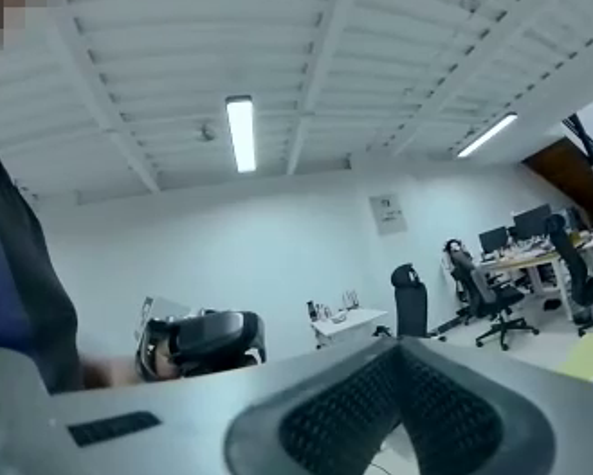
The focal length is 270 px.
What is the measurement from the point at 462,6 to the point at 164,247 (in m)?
3.937

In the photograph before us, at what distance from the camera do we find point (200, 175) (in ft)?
12.134

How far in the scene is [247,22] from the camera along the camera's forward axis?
1.625 m

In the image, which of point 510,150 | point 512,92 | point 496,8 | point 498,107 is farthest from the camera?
point 510,150

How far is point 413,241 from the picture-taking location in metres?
3.644

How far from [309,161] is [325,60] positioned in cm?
213.3

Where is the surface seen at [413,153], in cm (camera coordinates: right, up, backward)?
(183.3, 136.9, -399.7)

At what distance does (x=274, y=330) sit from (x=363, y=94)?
9.332ft

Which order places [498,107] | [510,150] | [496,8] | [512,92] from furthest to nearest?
[510,150] → [498,107] → [512,92] → [496,8]

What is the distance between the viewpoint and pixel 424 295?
157.3 centimetres

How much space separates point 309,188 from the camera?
3780 millimetres

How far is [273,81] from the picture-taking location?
225.1 centimetres

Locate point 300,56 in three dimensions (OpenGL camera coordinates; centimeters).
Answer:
(-5.4, 143.4, -198.2)

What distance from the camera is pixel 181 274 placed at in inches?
133.99

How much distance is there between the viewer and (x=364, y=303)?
344.2 cm

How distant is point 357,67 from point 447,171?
2763mm

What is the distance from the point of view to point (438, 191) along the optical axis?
12.725 feet

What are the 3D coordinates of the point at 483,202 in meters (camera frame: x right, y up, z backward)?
(3.165, 0.580, -3.906)

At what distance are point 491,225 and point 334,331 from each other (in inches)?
132.42

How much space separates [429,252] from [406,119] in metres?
1.935

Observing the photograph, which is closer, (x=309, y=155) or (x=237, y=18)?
(x=237, y=18)

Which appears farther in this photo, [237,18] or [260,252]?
[260,252]

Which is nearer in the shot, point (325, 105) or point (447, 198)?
point (325, 105)
